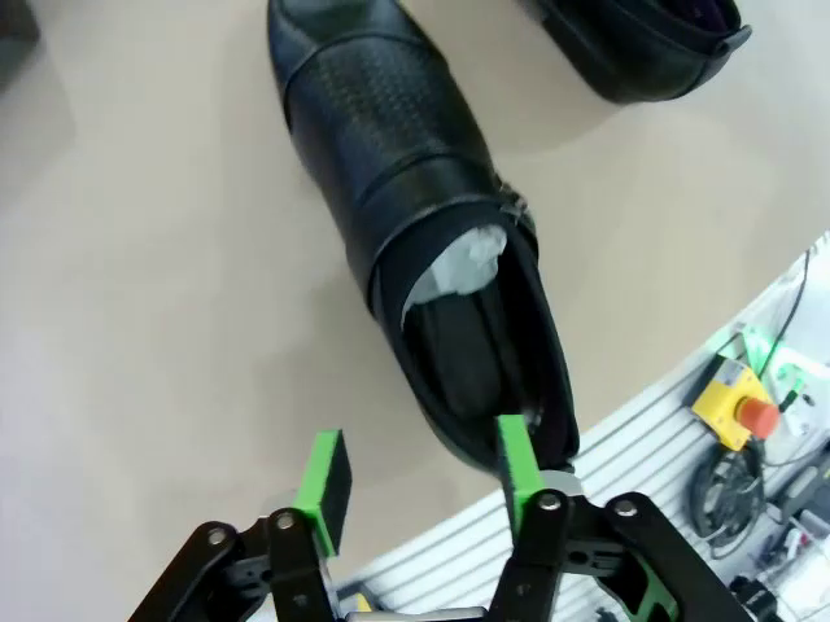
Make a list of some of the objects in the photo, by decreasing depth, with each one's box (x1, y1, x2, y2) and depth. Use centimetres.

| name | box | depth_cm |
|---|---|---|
| coiled black cable | [689, 442, 765, 560] | 48.6 |
| black leather shoe | [534, 0, 751, 104] | 19.1 |
| white tissue paper | [401, 225, 507, 325] | 17.9 |
| black leather shoe | [268, 0, 578, 470] | 15.3 |

